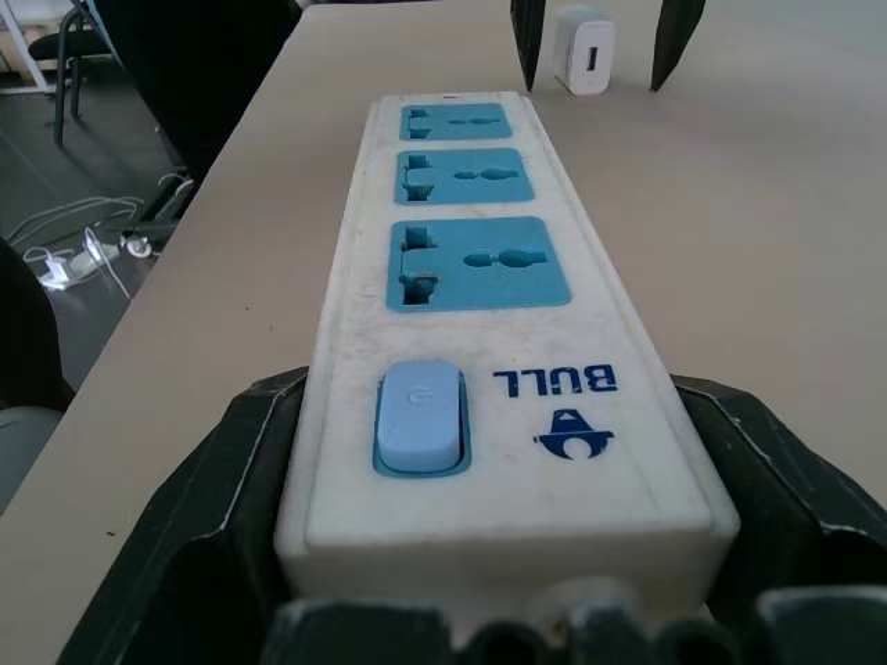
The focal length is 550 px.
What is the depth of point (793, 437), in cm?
6.6
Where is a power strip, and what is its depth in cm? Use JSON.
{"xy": [501, 453], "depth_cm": 6.8}
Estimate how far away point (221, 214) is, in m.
0.211
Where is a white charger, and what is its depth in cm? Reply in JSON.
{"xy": [584, 35], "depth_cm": 27.0}
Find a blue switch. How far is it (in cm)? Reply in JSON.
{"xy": [417, 423], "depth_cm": 6.7}
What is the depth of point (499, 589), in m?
0.064
